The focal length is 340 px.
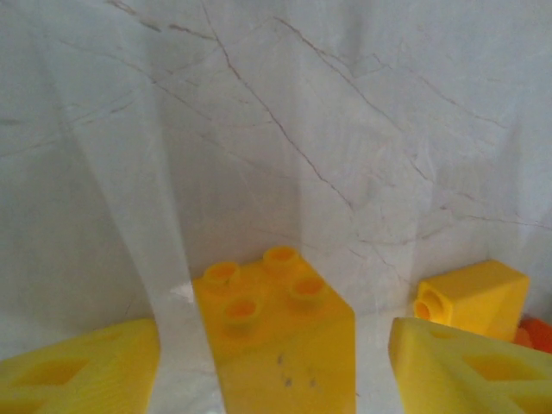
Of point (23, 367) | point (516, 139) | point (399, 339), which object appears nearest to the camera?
point (23, 367)

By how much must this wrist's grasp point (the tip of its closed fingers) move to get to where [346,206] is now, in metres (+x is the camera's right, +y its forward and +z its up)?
(0.022, 0.009, 0.036)

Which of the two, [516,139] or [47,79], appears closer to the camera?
[47,79]

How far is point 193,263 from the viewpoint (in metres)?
0.09

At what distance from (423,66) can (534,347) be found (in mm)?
139

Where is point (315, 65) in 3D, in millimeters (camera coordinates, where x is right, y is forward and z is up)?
(11, 84, 36)

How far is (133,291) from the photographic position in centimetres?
8.7

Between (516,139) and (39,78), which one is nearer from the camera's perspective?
(39,78)

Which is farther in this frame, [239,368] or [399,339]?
[399,339]

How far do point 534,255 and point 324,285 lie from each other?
0.12 m

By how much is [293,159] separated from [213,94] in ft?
0.09

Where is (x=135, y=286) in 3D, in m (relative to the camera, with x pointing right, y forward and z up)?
(-0.035, 0.087, -0.020)

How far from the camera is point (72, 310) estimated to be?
83 mm

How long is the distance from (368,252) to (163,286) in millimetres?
65

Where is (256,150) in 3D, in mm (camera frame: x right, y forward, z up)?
(-4, 86, 15)

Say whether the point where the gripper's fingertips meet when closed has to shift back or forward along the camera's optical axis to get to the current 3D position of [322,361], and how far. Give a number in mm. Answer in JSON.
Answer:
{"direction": "back", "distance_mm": 18}

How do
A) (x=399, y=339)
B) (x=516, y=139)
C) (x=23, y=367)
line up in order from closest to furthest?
(x=23, y=367) < (x=399, y=339) < (x=516, y=139)

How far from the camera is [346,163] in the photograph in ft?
0.32

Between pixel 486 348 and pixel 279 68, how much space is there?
0.254 ft

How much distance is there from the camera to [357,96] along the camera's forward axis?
0.299ft

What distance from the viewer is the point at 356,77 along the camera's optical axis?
89mm

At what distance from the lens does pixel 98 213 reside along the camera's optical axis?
0.255 ft

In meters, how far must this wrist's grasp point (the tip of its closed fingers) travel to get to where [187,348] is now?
0.03

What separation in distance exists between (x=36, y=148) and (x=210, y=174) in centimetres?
3.7

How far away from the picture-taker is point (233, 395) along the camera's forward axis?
0.07 m

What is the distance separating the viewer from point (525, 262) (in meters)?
0.15

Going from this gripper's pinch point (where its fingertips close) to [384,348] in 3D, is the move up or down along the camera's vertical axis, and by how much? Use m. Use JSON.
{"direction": "down", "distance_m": 0.019}
